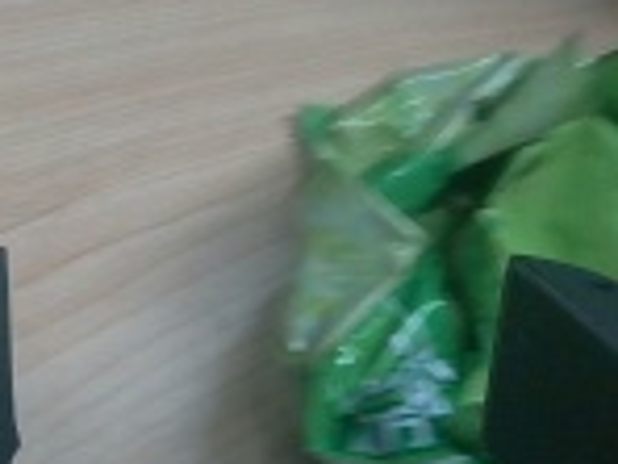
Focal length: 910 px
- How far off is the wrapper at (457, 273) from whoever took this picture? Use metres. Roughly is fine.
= 0.16
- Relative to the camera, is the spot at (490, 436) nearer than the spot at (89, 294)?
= yes
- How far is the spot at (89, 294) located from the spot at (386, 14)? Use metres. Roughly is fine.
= 0.13
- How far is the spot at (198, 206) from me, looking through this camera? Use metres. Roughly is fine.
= 0.20
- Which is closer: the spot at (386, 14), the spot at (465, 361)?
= spot at (465, 361)
